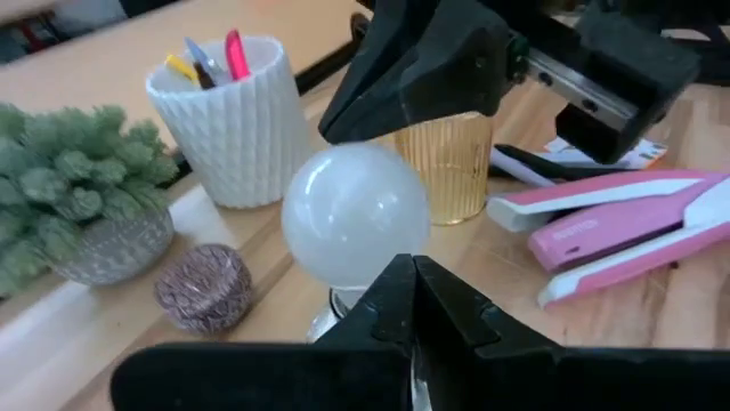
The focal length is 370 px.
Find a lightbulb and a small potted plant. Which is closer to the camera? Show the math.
Lightbulb: pixel (356, 203), depth ≈ 13.6 cm
Small potted plant: pixel (84, 169), depth ≈ 23.8 cm
Compare the depths: 13.6 < 23.8
Closer: lightbulb
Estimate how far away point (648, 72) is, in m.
0.121
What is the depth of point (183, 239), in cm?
33.8
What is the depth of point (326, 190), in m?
0.138
